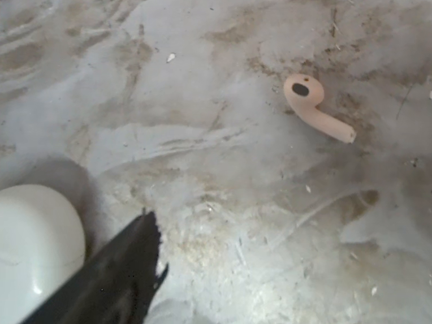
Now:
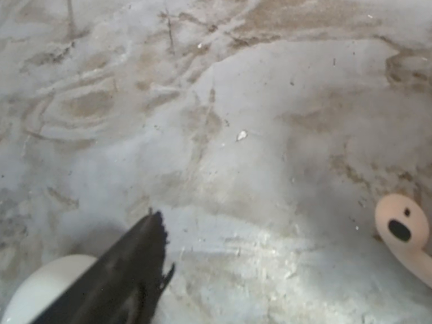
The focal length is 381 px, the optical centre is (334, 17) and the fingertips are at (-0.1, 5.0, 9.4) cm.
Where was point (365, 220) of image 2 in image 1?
[279, 101]
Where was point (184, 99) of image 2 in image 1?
[115, 37]
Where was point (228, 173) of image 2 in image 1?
[161, 90]
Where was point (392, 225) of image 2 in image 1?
[294, 87]
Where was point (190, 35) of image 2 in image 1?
out of view
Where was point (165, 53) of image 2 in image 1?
[93, 0]
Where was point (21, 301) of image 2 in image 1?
out of view
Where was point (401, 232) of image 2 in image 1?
[300, 91]
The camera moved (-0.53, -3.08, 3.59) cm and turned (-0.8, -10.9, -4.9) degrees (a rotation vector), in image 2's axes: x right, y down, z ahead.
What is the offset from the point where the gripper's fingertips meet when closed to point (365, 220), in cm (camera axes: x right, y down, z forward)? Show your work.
In image 1: (279, 101)
Lens distortion: small
Without the rotation = (279, 101) rotated by (0.8, 10.9, 4.9) degrees = (345, 93)
Shift in y = 93 - 220 = -127 px
Pixels from centre = 93 - 17 = 76 px
Depth = (focal length * move down - pixels from centre * move ahead) / shift = (381 * (-3.08) - 76 * 3.59) / (-127) = (-1173.48 - 272.84) / (-127) = -1446.32 / (-127) = 11.4 cm
Right of the camera ~ 0.9 cm
Down from the camera ~ 5.6 cm
Offset = (right, down, depth) - fingertips = (0.9, 5.6, 11.4) - (-0.1, 5.0, 9.4) = (1.0, 0.6, 2.0) cm
Between the fingers? maybe
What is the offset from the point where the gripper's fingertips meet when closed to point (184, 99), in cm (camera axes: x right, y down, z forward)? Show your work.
In image 1: (115, 37)
Lens distortion: small
Without the rotation = (115, 37) rotated by (0.8, 10.9, 4.9) degrees = (202, 16)
Shift in y = 16 - 99 = -83 px
Pixels from centre = 16 - 17 = -1 px
Depth = (focal length * move down - pixels from centre * move ahead) / shift = (381 * (-3.08) - (-1) * 3.59) / (-83) = (-1173.48 - (-3.59)) / (-83) = -1169.89 / (-83) = 14.1 cm
Right of the camera = (x - centre x) * depth / focal length = (184 - 334) * 14.1 / 381 = -5.6 cm
Down from the camera = (y - centre y) * depth / focal length = (99 - 17) * 14.1 / 381 = 3.0 cm
Offset = (right, down, depth) - fingertips = (-5.6, 3.0, 14.1) - (-0.1, 5.0, 9.4) = (-5.5, -2.0, 4.7) cm
Between the fingers? no
